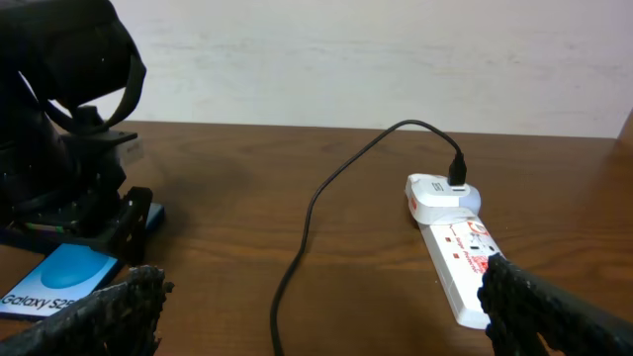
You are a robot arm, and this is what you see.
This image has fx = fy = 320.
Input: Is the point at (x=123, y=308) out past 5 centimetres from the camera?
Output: Yes.
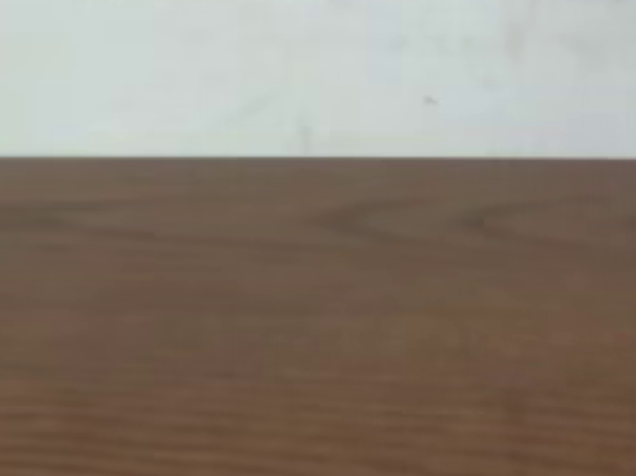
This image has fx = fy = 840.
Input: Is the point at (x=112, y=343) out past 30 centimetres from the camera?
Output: Yes.
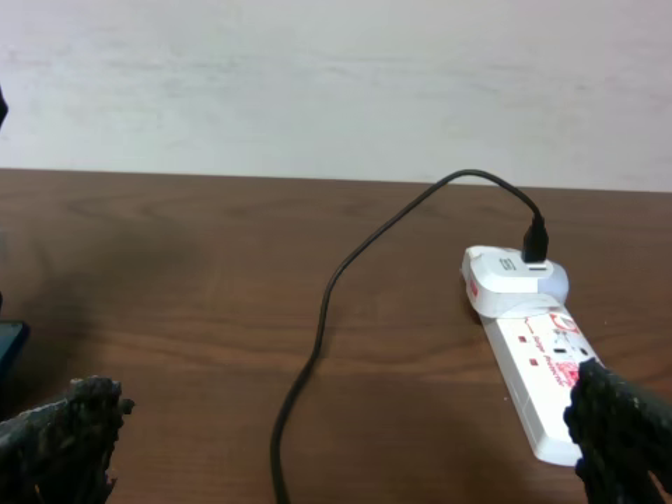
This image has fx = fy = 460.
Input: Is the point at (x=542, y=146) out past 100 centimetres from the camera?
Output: No.
